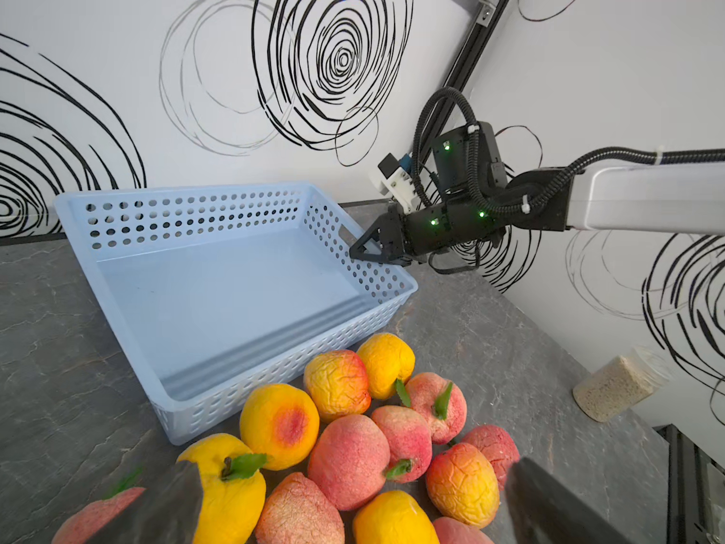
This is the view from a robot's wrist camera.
Q: Counting items across the picture from one side, which side, right or left, should you count from for the fuzzy pink peach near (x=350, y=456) to be counted before the leaf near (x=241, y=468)?
A: Right.
Q: Which half of a mirrored copy of this photo contains the leaf, left or right?
A: Right.
Q: Which way should the wrist camera pan, right or left, to bring the basket near (x=228, y=284) to the middle of the image?
A: Left.
Q: Turning the camera which way, right or left, would succeed in moving the basket near (x=228, y=284) toward the centre of the frame?
A: Left.
